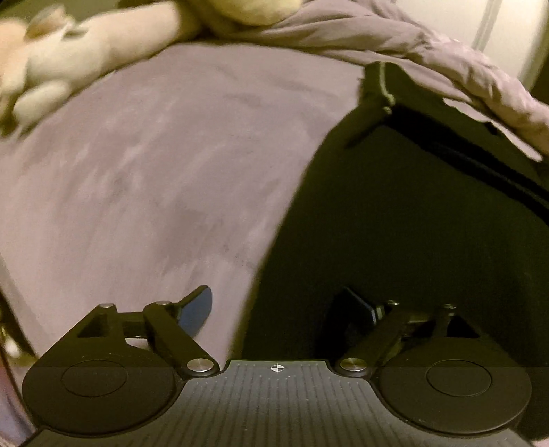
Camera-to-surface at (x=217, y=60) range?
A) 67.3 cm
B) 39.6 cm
B
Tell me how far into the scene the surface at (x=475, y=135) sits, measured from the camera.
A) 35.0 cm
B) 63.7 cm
A
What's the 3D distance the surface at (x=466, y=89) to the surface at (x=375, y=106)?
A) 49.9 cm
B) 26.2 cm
A
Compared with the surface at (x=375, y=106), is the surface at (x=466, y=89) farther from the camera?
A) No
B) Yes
B
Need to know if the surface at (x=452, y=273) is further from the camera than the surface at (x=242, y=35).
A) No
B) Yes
A
